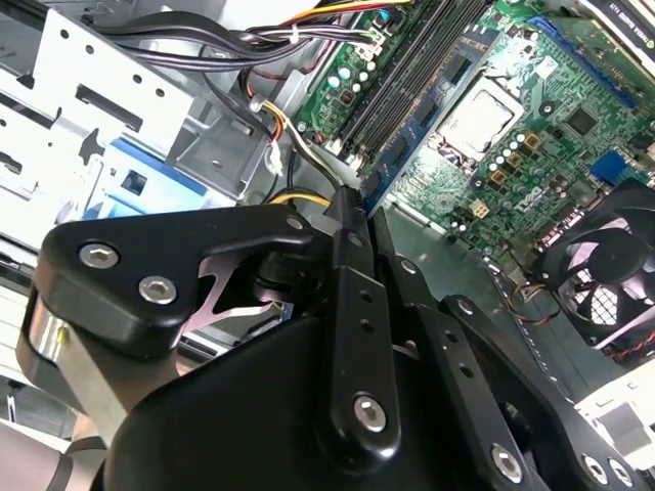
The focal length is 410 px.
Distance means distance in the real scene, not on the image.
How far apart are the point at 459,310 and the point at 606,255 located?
214 mm

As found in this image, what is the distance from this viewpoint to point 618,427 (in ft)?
1.117

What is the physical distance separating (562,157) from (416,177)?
118 mm

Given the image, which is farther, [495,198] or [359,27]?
[495,198]

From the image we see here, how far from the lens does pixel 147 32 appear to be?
0.192 m

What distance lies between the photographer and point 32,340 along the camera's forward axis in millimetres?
78

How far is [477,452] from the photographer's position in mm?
66

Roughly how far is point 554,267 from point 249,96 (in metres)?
0.257

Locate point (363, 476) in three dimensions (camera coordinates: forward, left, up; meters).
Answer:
(0.062, -0.006, -0.036)

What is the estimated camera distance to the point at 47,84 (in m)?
0.167

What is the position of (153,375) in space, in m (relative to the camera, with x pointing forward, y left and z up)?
(0.070, 0.030, -0.023)

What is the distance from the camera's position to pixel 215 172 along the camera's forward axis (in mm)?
202

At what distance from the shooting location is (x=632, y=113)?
1.006 ft

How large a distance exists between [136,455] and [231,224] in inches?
2.33

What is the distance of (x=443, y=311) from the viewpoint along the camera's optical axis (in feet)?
0.386

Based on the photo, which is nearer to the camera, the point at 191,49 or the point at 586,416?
the point at 191,49

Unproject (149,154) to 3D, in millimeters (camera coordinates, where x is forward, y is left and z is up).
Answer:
(182, 79, 39)

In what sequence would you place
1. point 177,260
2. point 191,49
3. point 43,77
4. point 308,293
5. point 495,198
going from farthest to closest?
point 495,198 → point 191,49 → point 43,77 → point 308,293 → point 177,260

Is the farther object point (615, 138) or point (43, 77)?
point (615, 138)

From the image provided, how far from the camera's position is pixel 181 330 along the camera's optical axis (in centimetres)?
7.4

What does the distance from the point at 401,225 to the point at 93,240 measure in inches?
12.09

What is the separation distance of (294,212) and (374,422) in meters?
0.071

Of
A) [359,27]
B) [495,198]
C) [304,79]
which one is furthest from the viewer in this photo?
[495,198]
